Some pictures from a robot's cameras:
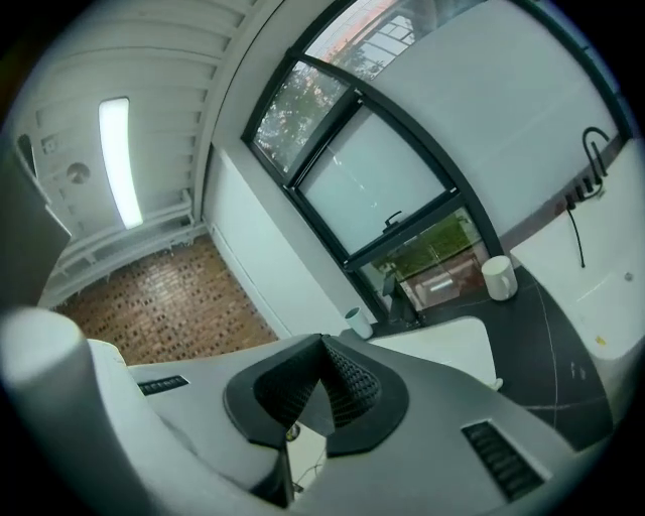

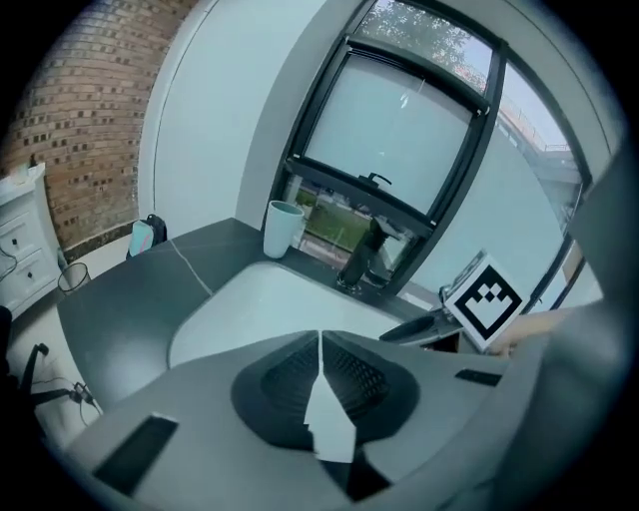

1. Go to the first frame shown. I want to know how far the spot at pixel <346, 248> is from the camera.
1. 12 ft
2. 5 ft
2. 5 ft
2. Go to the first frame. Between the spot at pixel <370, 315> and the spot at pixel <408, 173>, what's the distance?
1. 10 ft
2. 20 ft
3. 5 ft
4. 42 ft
3. 5 ft
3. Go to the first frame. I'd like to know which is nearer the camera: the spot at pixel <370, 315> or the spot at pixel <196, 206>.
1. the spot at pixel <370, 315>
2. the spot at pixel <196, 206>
1. the spot at pixel <370, 315>
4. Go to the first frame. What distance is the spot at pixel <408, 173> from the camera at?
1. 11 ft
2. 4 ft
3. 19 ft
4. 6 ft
2. 4 ft
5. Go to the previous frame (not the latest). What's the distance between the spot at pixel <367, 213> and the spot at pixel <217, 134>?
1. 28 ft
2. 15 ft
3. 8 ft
3. 8 ft
